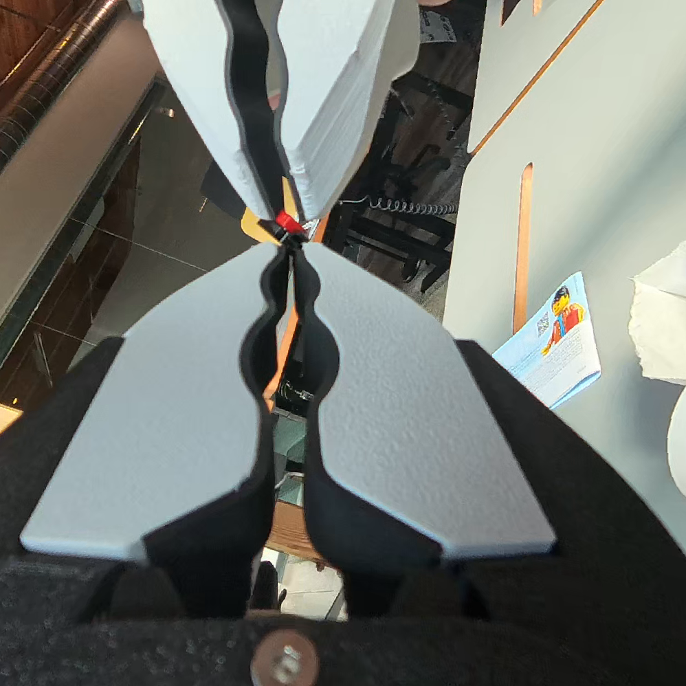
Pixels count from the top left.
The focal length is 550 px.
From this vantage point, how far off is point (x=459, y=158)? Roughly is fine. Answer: 334 cm
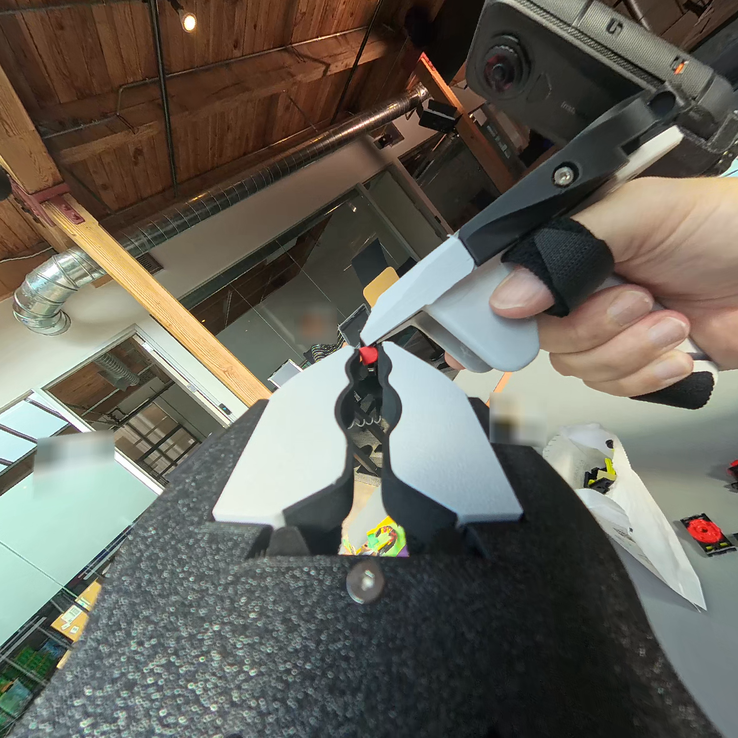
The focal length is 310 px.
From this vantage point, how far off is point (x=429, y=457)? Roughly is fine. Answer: 8 cm
